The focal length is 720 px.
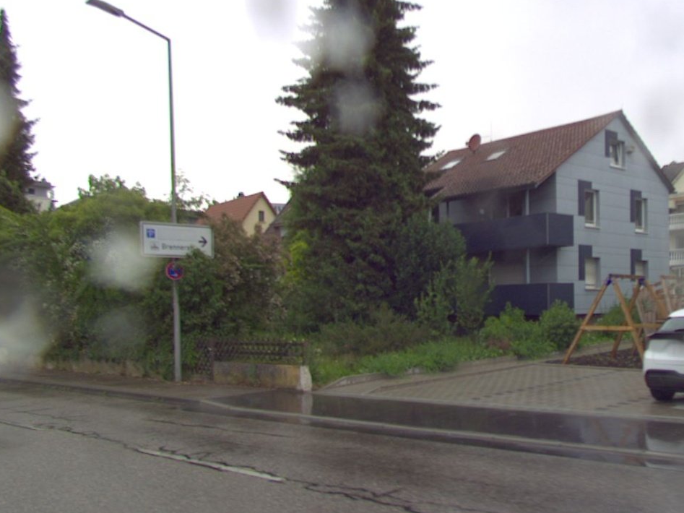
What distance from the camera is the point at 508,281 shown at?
30.6 m

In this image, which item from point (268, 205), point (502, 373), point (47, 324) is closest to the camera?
point (502, 373)

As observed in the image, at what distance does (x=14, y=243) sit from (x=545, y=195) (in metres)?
19.1

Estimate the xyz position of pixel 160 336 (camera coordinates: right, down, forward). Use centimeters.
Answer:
(-467, 204, 1933)

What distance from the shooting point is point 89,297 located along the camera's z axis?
2242 cm

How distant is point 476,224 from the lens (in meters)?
30.0

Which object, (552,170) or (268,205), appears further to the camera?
(268,205)

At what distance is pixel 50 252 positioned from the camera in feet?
77.0

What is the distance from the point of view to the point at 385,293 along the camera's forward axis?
24.2 m

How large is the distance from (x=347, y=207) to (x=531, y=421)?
15304mm

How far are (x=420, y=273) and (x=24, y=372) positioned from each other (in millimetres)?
13711

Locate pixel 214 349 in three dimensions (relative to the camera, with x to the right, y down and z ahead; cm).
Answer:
(-301, 218, 1762)

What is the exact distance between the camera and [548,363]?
1792 cm

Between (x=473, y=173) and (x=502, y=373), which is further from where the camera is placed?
(x=473, y=173)

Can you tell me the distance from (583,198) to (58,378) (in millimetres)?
20801

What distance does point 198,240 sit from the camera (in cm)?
1858

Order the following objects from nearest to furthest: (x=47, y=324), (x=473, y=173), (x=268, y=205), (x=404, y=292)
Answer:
(x=404, y=292) < (x=47, y=324) < (x=473, y=173) < (x=268, y=205)

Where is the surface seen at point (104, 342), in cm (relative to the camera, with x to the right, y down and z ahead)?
(-687, 248, 2182)

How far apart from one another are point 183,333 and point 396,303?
7356mm

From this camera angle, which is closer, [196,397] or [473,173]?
[196,397]

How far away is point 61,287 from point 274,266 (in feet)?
25.2

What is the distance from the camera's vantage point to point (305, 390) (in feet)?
49.6

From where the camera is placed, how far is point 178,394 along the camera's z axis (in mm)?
15824
